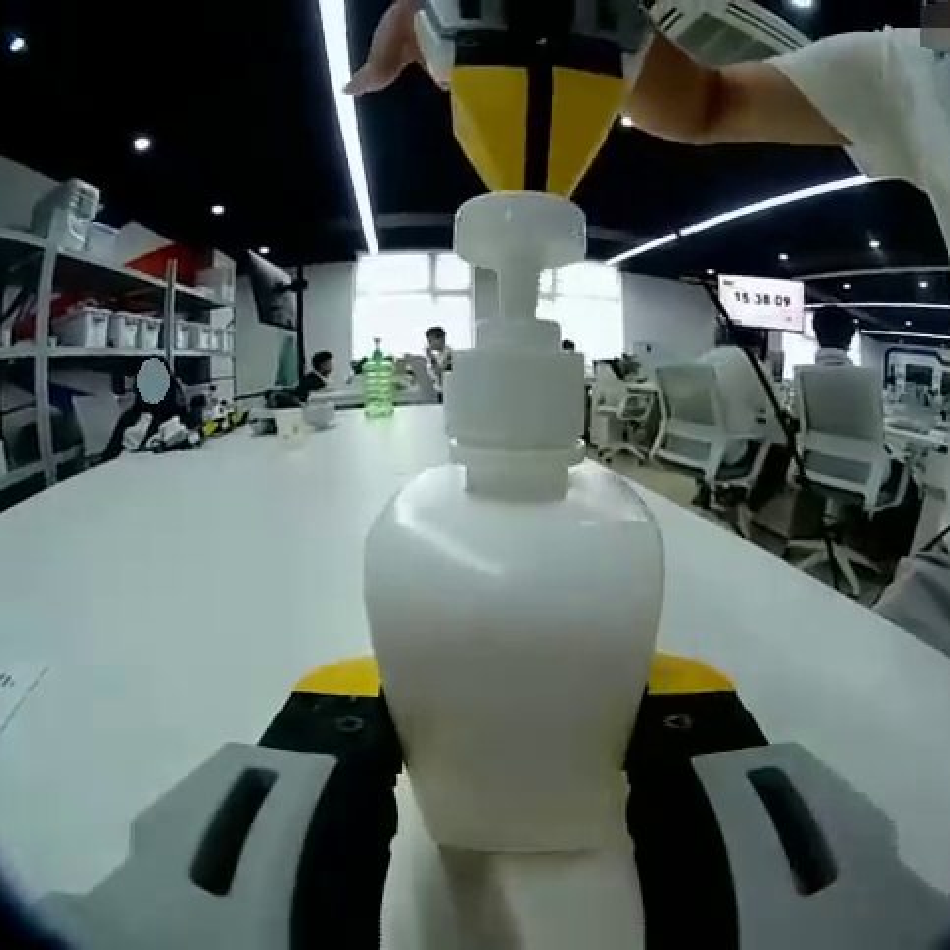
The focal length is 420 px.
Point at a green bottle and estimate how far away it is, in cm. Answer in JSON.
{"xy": [379, 375], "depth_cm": 137.9}
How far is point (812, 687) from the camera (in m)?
0.159
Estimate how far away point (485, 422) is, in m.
0.080
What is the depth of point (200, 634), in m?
0.199
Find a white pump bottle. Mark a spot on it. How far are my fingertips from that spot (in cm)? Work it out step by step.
Where the fingertips would meet: pixel (505, 634), depth ≈ 12.4 cm
White pump bottle: pixel (515, 563), depth ≈ 7.3 cm
Forward = object depth - fingertip depth = 7.3 - 12.4 = -5.1 cm
Right of the fingertips ≈ 0.3 cm
Down from the fingertips ≈ -3.5 cm
Total distance = √(forward² + right² + down²) = √((-5.1)² + 0.3² + (-3.5)²) = 6.2 cm
